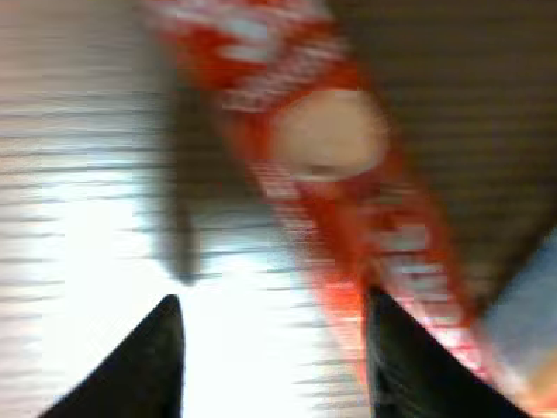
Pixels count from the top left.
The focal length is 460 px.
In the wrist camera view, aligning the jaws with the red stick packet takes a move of 0.6 cm right and 4.3 cm up.
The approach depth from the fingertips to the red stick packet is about 0.7 cm.
